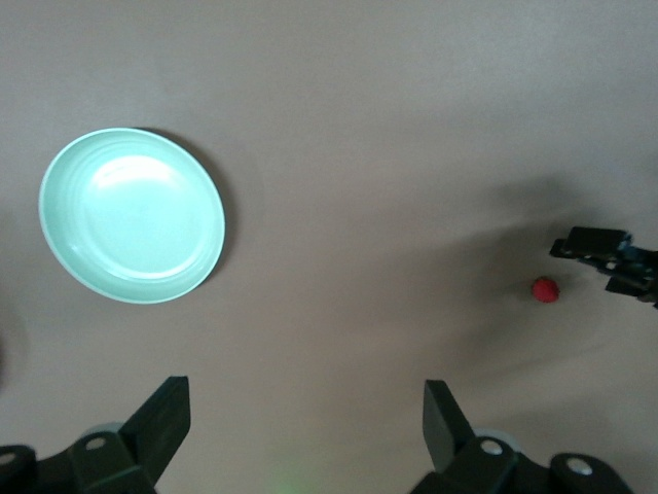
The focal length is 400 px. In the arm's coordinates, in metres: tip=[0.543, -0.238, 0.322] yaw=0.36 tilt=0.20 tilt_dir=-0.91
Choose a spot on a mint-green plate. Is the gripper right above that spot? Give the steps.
Mint-green plate: pixel (131, 213)
Where the gripper would land: (306, 227)
Error right in the image ~ -0.202 m
Error up in the image ~ 0.025 m
Image right, in the arm's axes = (cos(yaw), sin(yaw)) = (cos(0.36), sin(0.36)) = (0.936, 0.352)
Image up, in the arm's axes = (-sin(yaw), cos(yaw)) = (-0.352, 0.936)
Move = error right * image right + error up * image up = -0.202 * (0.936, 0.352) + 0.025 * (-0.352, 0.936) = (-0.198, -0.048) m
Target = tip + move = (0.543, -0.238) + (-0.198, -0.048) = (0.345, -0.286) m
Distance to move = sqrt((-0.198)**2 + (-0.048)**2) = 0.204 m
Lined up (within 0.02 m)? 0.204 >= 0.02, so no
